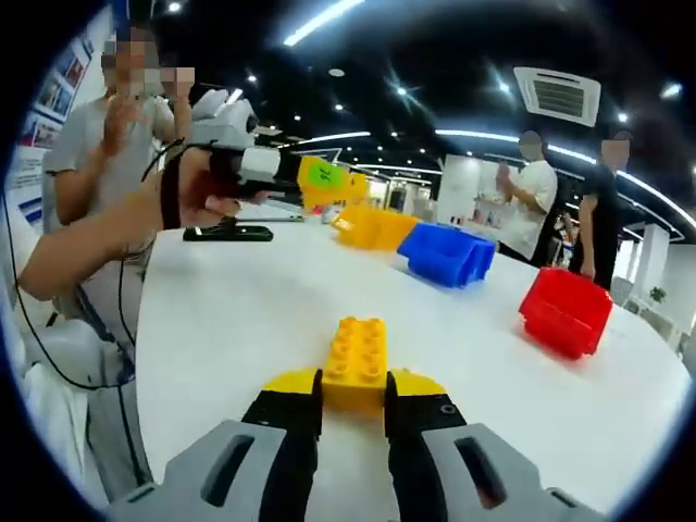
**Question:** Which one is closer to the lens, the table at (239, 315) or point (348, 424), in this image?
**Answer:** Point (348, 424)

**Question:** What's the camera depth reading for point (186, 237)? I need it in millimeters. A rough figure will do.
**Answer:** 305 mm

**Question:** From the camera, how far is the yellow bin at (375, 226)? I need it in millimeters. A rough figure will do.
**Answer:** 457 mm

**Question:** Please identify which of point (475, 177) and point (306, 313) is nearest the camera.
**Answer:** Point (306, 313)

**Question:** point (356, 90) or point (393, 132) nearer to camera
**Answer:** Point (356, 90)

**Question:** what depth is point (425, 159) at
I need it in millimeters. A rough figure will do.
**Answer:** 4781 mm

